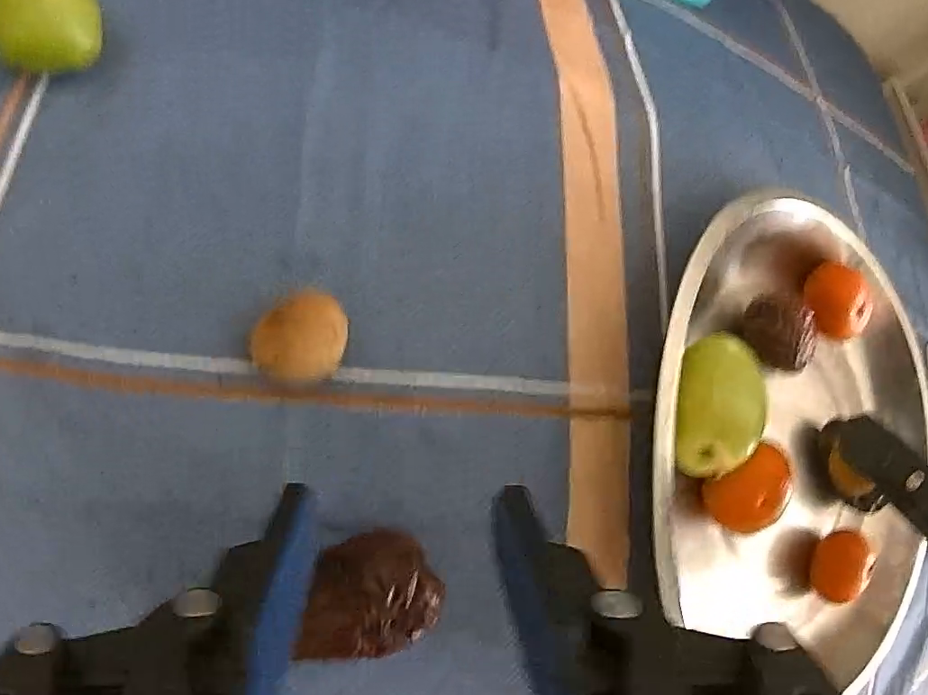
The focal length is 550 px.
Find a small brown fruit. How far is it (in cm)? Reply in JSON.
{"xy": [297, 337], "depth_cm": 14.1}
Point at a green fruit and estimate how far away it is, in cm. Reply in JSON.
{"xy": [43, 17], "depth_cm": 12.9}
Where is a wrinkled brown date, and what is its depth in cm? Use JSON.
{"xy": [369, 595], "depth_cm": 11.4}
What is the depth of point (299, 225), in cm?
16.3
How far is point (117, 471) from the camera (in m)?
0.14
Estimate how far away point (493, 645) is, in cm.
15.4
